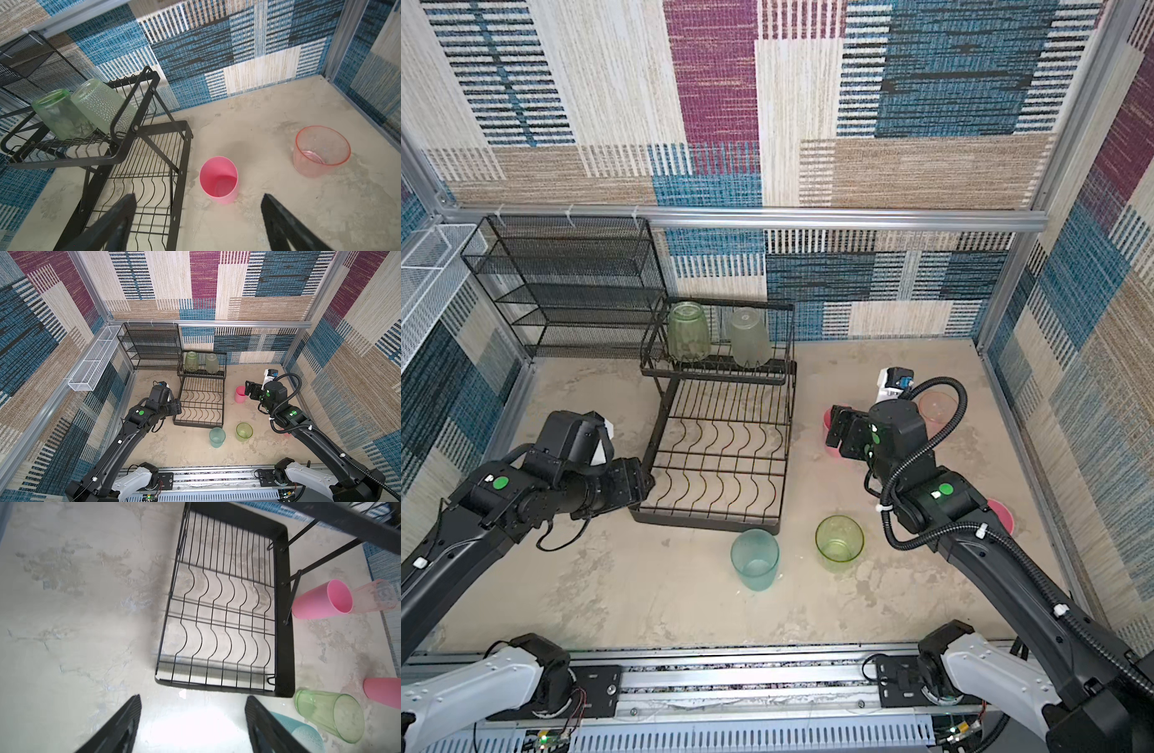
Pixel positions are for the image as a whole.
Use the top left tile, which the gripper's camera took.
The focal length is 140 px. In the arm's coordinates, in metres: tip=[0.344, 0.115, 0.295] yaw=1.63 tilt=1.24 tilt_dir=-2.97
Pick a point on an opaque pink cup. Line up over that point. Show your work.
Opaque pink cup: at (218, 180)
Going straight down, the gripper lands at: (239, 244)
Gap right in the picture ≈ -0.028 m
Gap up in the picture ≈ 0.124 m
Picture right, in the arm's axes = (cos(yaw), sin(yaw)) = (cos(1.63), sin(1.63)) = (-0.059, 0.998)
Picture up, in the arm's axes = (-sin(yaw), cos(yaw)) = (-0.998, -0.059)
Move = gap right × picture right + gap up × picture up = -0.028 × (-0.059, 0.998) + 0.124 × (-0.998, -0.059) = (-0.122, -0.035) m
Target = tip + move = (0.344, 0.115) + (-0.122, -0.035) = (0.222, 0.080) m
Distance to move = √((-0.122)² + (-0.035)²) = 0.127 m
Lined up before moving (within 0.02 m)? 0.127 ≥ 0.02, so no
